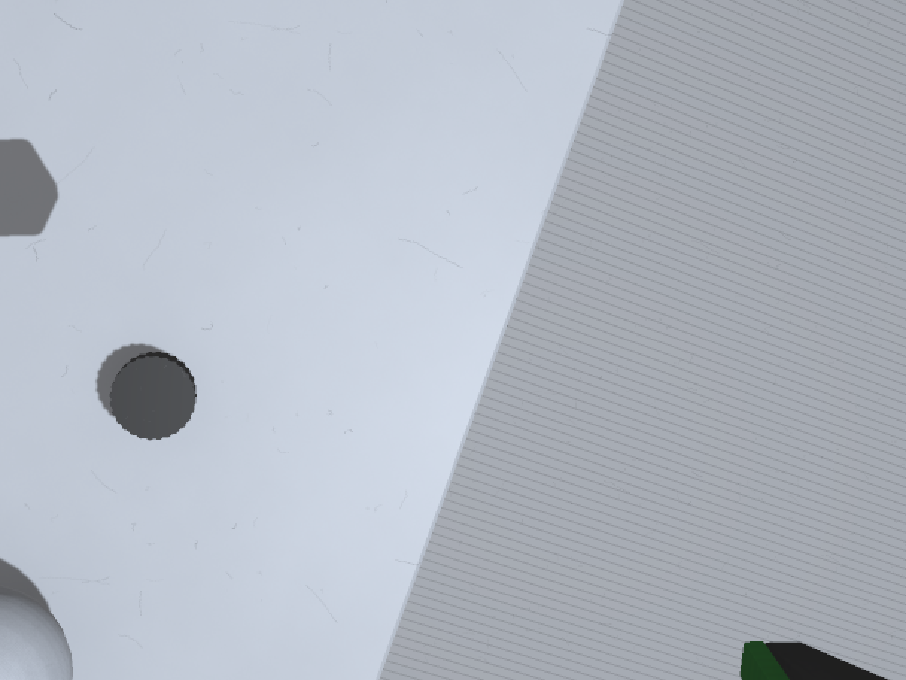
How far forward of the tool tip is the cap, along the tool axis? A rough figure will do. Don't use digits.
Twenty-seven centimetres.
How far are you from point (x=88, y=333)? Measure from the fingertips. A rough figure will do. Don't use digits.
Thirty centimetres.
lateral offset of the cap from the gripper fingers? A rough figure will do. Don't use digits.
Left six centimetres.
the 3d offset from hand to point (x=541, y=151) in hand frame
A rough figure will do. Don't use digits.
Right nine centimetres, then up two centimetres, then forward thirty-two centimetres.
